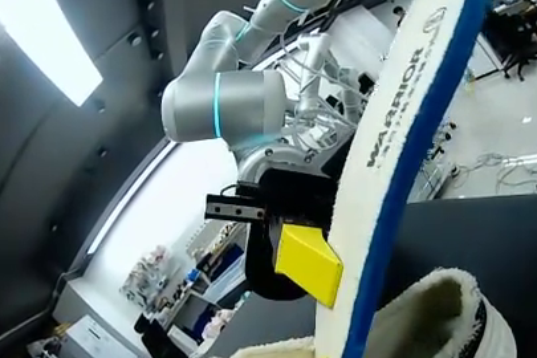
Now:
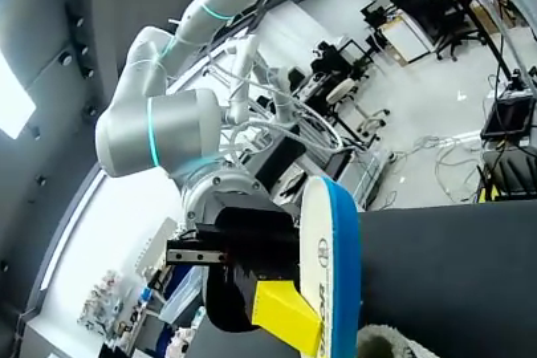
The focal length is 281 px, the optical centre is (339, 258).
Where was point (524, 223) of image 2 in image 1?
out of view
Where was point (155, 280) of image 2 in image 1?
[205, 262]
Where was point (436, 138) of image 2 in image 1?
[499, 156]
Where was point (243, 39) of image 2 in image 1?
[315, 36]
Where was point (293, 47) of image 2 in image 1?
[364, 52]
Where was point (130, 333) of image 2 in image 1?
[171, 309]
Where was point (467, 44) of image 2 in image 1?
[534, 64]
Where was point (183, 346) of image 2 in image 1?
[222, 326]
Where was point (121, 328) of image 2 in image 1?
[162, 303]
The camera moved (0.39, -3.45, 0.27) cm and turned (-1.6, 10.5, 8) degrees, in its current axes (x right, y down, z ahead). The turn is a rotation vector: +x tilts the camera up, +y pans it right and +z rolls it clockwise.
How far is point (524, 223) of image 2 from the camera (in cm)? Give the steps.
Match in image 1: out of view, so can't triangulate
Depth by eye ≈ 16.3 cm
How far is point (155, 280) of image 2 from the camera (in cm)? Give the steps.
Match in image 1: (205, 262)
Lens distortion: too large to triangulate
Depth by eye ≈ 354.0 cm
